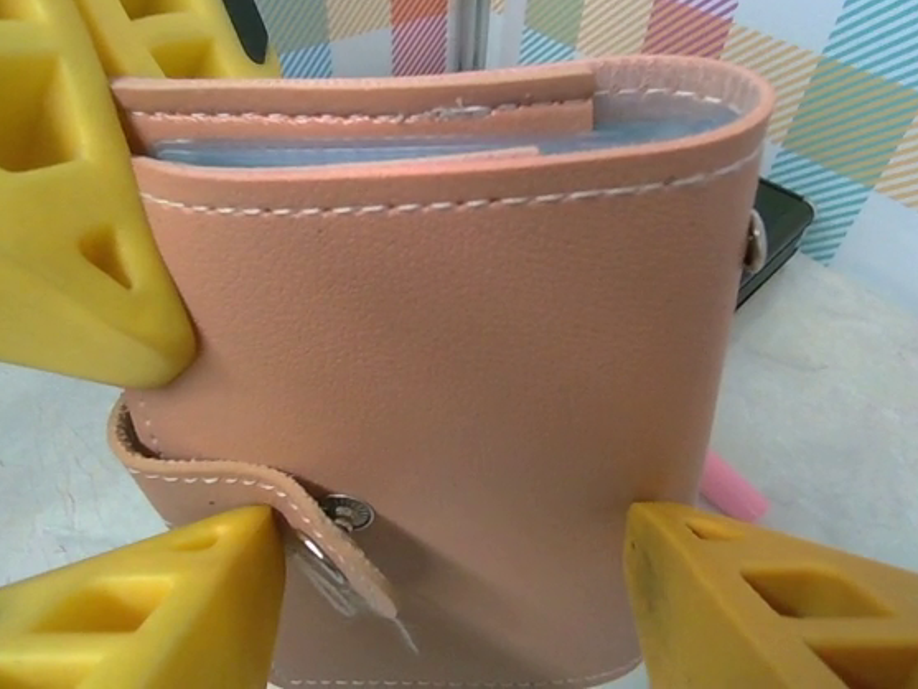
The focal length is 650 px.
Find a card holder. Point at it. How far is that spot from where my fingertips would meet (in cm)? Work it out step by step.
Where the fingertips would meet: at (457, 539), depth ≈ 9.3 cm
Card holder: at (463, 333), depth ≈ 7.1 cm
Forward = object depth - fingertip depth = 7.1 - 9.3 = -2.2 cm
Right of the fingertips ≈ 0.0 cm
Down from the fingertips ≈ -3.1 cm
Straight-line distance = √(forward² + right² + down²) = √((-2.2)² + 0.0² + (-3.1)²) = 3.8 cm
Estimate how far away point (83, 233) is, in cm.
6.6
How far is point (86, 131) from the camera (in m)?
0.067
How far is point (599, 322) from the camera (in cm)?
7.2
